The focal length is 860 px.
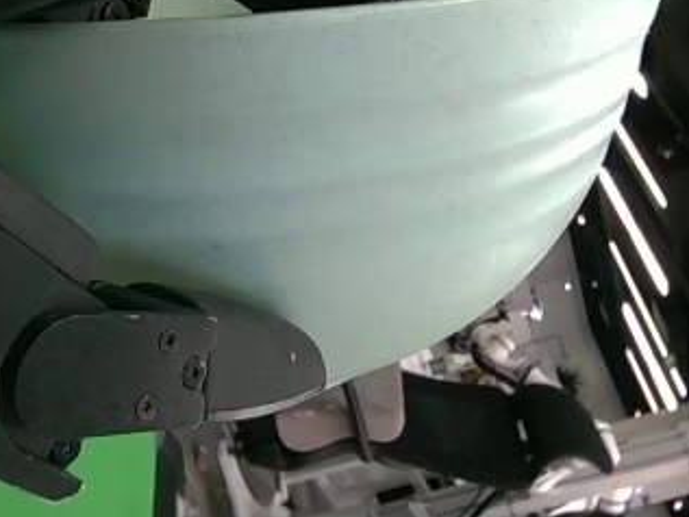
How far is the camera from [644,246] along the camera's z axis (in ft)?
19.687

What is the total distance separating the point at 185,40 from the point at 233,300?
33 mm

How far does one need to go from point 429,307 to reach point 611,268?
617.0 cm

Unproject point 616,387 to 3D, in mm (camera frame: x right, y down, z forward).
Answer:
(1826, 858, 5991)

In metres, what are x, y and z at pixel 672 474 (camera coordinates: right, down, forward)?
(0.926, 0.605, 2.541)

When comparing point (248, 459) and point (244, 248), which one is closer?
point (244, 248)

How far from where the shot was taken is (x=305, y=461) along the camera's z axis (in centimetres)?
195.2

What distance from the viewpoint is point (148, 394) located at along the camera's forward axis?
9.0 cm

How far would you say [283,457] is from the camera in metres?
1.952

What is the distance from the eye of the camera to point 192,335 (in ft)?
0.307

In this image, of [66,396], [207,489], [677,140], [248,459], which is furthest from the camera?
[677,140]

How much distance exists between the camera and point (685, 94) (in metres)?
5.550

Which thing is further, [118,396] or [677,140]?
[677,140]

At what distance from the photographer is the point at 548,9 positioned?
0.336ft

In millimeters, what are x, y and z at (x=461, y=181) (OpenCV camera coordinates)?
(15, -10, 109)

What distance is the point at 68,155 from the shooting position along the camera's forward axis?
0.327 ft

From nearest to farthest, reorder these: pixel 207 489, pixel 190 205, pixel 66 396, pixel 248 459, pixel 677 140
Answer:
pixel 66 396 < pixel 190 205 < pixel 248 459 < pixel 207 489 < pixel 677 140

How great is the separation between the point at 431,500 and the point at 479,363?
499 millimetres

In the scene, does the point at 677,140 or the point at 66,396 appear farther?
the point at 677,140

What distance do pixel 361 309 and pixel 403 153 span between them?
0.025 metres

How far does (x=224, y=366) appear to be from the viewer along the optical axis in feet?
0.326

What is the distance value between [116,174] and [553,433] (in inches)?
83.01

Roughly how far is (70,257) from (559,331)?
20.377ft
